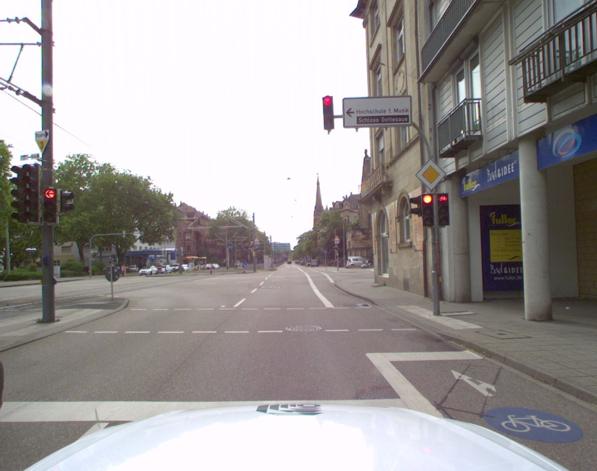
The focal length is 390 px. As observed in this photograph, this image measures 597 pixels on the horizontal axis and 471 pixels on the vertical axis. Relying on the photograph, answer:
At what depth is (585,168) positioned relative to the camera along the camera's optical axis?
12186 mm

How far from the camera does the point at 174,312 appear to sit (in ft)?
36.2

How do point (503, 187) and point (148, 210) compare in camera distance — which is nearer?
point (503, 187)

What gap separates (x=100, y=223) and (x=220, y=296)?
59.0m

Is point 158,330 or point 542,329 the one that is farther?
point 158,330

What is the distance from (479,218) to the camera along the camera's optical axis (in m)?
12.5

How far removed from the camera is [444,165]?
12.8m

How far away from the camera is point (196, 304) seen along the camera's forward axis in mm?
13313

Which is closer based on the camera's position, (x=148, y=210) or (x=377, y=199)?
(x=377, y=199)

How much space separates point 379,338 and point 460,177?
7.19 m

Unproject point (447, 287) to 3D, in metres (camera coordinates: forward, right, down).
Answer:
(12.51, 4.63, 1.65)

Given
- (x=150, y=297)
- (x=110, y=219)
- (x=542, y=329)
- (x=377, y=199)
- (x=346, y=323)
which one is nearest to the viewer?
(x=542, y=329)

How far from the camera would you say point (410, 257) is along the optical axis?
1536cm

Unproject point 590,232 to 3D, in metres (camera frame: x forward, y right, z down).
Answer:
(11.98, 8.57, -0.04)

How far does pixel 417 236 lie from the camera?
1457 centimetres

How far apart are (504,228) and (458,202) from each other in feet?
5.64

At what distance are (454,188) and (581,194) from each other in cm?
374

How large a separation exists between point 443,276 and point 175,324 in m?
8.46

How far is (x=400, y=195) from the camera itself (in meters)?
16.6

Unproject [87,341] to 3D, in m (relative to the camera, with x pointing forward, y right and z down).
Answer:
(7.01, -3.92, 1.95)

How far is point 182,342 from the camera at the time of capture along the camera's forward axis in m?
6.99

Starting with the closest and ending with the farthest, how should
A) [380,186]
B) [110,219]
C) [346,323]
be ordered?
[346,323] < [380,186] < [110,219]

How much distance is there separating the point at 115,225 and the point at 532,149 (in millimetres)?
68250
